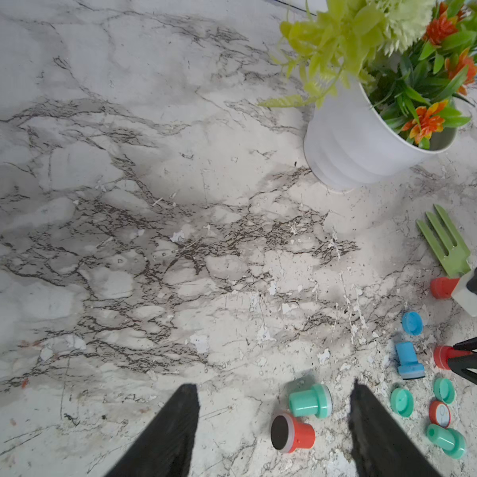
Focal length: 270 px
[request] Does the TCP fall short of the teal cap at [400, 401] after 3in along its heading? (yes/no)
[reply] Yes.
[request] How much higher or lower than the tool line is the teal cap at [400, 401], as seen by the wrist camera?
[reply] Down: 7.5in.
[request] How far away along the pointing direction is the green garden fork from the gripper fingertips?
[reply] 10.9in.
